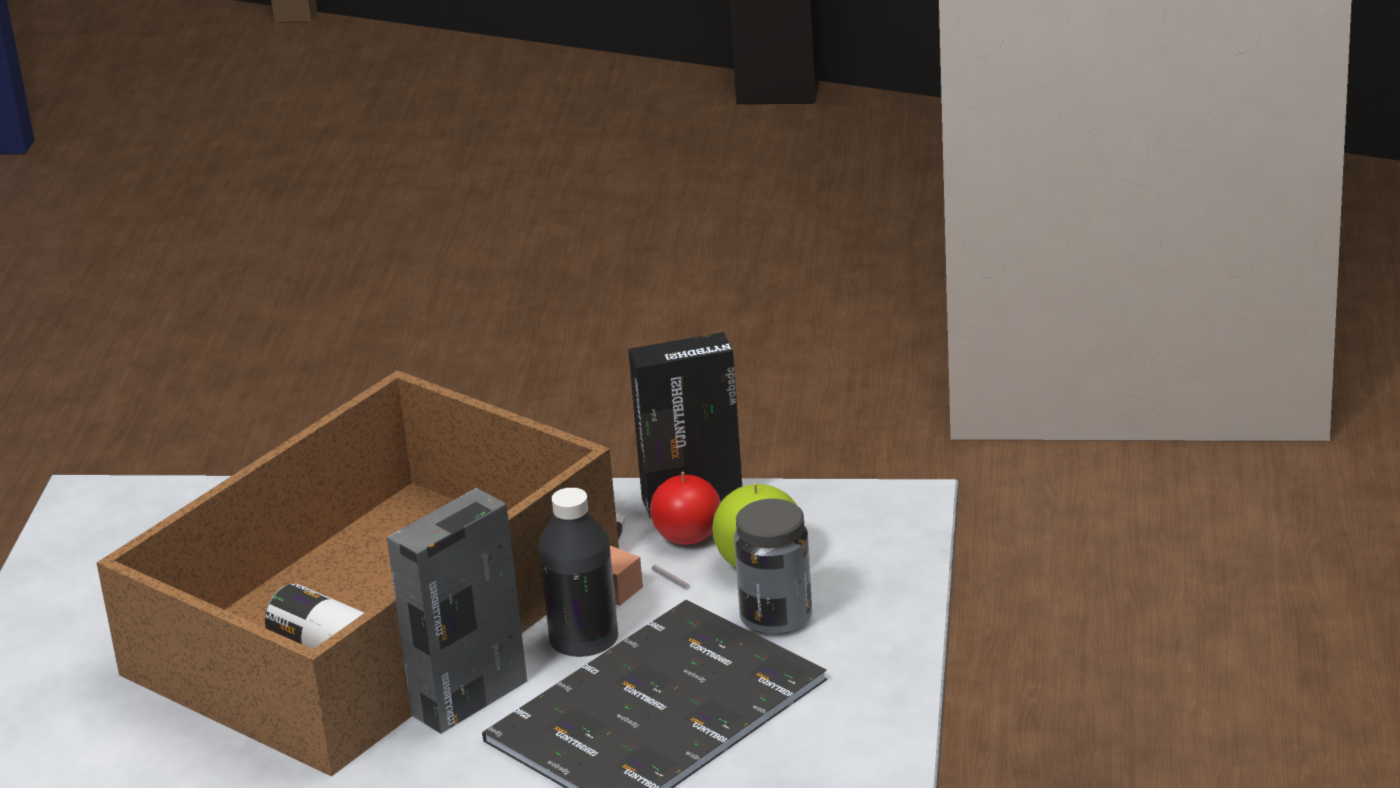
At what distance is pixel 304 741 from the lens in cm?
252.5

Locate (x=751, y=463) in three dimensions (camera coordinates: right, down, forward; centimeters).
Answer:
(7.4, 10.0, 435.6)

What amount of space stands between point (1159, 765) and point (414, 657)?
1431 millimetres

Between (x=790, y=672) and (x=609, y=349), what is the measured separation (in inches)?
83.03

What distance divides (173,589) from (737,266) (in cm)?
238.6

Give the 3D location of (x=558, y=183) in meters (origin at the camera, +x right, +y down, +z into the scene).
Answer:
(-0.241, -0.358, 5.158)

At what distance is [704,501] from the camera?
2755 millimetres

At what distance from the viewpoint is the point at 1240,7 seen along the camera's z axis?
397.5cm

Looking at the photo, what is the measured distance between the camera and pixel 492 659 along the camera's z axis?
2577 millimetres

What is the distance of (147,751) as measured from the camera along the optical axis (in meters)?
2.57

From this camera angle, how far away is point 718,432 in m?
2.80

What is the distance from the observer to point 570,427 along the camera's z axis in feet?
14.68

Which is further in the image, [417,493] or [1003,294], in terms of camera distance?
[1003,294]

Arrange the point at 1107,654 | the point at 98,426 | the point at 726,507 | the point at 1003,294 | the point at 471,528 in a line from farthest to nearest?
the point at 98,426
the point at 1003,294
the point at 1107,654
the point at 726,507
the point at 471,528

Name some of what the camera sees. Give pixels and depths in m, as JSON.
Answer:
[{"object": "book", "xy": [656, 704], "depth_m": 2.561}, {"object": "bottle", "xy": [577, 578], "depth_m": 2.603}]

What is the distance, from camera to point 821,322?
4692mm

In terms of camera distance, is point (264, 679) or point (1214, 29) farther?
point (1214, 29)

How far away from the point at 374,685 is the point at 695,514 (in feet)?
1.21
